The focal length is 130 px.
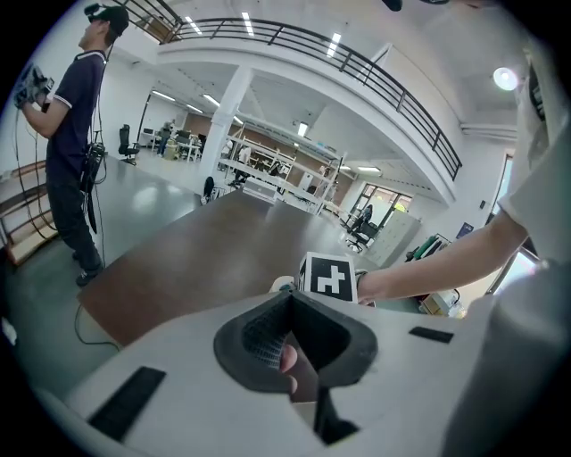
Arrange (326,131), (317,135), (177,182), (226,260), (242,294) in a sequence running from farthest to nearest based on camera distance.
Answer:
(317,135), (326,131), (177,182), (226,260), (242,294)

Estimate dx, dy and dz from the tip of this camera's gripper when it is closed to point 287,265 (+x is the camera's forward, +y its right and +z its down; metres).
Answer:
(0.373, -0.010, 0.088)

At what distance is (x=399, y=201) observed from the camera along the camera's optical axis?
15.261 feet

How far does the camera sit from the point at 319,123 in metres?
3.069

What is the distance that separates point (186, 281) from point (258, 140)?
6453mm

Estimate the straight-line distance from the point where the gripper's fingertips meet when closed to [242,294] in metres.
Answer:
0.256

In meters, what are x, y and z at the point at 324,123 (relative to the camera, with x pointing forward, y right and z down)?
(2.976, 0.939, -2.713)

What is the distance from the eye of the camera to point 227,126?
1.893m

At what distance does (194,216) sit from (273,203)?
25.56 inches

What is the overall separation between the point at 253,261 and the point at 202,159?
246.5 cm

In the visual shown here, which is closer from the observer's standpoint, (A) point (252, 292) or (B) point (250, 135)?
(A) point (252, 292)

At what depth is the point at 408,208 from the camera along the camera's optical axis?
12.858ft

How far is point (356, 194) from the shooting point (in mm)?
5461

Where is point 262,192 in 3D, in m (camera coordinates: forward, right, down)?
(1.031, -0.201, -0.272)

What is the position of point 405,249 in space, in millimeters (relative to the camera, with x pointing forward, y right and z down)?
(3623, 3870, 745)

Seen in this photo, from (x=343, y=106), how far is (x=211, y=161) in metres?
2.445

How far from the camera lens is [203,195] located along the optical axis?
207.1 centimetres

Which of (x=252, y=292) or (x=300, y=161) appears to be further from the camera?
(x=300, y=161)

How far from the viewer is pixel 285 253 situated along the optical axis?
541mm

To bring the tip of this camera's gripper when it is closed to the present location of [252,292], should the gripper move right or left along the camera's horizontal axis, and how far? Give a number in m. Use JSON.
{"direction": "left", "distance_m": 0.100}

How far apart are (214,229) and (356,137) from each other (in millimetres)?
4036

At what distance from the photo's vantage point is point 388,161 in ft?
9.654

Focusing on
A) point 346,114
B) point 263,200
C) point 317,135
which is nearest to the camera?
point 263,200

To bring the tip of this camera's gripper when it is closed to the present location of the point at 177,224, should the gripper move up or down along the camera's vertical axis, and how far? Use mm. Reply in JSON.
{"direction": "up", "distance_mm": 62}

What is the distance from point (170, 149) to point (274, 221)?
20.991 ft

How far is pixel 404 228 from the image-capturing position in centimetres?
345.0

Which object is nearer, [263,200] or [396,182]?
[263,200]
